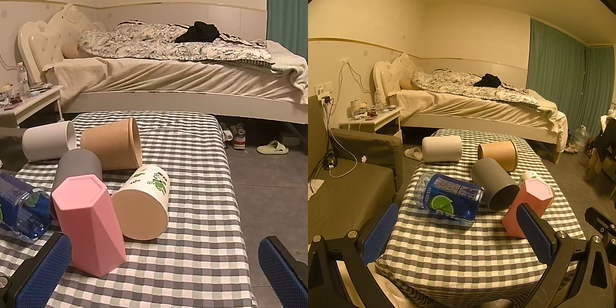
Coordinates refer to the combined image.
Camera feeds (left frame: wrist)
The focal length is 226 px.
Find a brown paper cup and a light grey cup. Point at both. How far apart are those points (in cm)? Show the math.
Brown paper cup: at (112, 148), depth ≈ 32.8 cm
Light grey cup: at (46, 144), depth ≈ 37.4 cm
Offset across the image ≈ 14.2 cm
Depth offset = 37.4 - 32.8 = 4.6 cm
Total distance = sqrt(offset across the image^2 + depth offset^2) = sqrt(14.2^2 + 4.6^2) = 14.9 cm
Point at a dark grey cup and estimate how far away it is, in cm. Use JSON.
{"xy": [78, 168], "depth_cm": 27.0}
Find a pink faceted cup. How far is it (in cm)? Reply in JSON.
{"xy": [89, 221], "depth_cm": 17.9}
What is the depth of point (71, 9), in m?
1.581
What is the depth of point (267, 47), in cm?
170.5
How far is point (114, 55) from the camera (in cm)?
135.3
